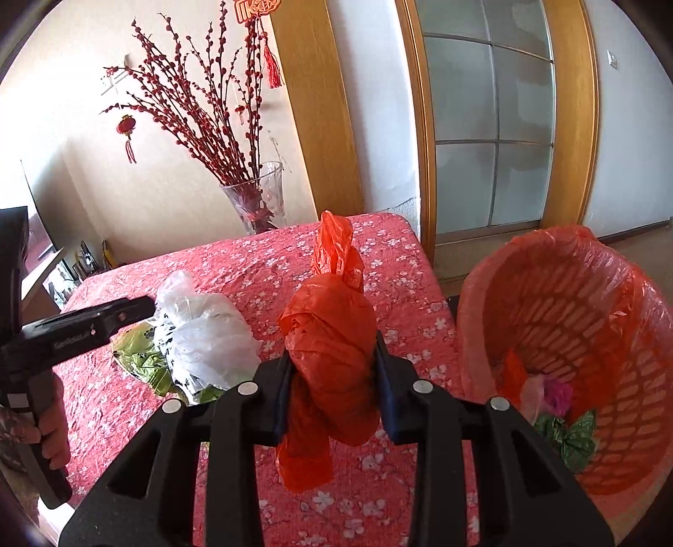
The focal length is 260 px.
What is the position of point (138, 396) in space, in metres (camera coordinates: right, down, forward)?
(-0.177, 0.110, 0.163)

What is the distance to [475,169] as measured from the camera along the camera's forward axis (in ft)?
3.522

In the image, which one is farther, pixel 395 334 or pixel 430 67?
pixel 430 67

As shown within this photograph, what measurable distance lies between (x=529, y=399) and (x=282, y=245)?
399mm

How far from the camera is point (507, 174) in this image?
3.543ft

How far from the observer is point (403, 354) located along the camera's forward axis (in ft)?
0.550

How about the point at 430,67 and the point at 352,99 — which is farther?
the point at 430,67

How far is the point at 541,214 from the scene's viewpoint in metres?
1.225

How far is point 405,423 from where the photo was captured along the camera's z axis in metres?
0.065

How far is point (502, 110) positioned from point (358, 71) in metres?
0.807

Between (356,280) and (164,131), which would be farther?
(164,131)

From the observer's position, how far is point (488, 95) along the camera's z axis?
32.48 inches

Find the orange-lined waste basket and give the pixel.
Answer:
(589,295)

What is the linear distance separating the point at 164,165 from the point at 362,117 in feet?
2.224

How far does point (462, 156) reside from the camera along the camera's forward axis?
40.68 inches

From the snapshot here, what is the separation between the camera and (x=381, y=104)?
64.5 centimetres

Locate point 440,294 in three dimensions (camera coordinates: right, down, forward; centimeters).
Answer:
(8.7, 1.7, 20.4)

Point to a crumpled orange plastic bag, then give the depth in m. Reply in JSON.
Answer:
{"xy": [332, 337], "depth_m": 0.094}

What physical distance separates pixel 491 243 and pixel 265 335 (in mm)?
1430
